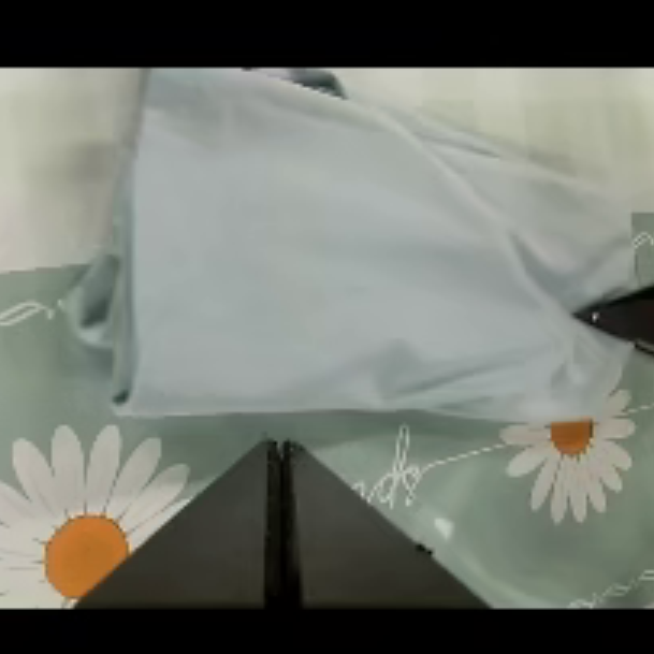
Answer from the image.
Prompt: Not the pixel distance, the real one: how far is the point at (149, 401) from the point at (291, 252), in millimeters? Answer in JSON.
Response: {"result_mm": 109}

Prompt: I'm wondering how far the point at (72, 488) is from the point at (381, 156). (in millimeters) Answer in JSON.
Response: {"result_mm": 243}

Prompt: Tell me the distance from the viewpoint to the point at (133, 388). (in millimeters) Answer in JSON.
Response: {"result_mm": 359}

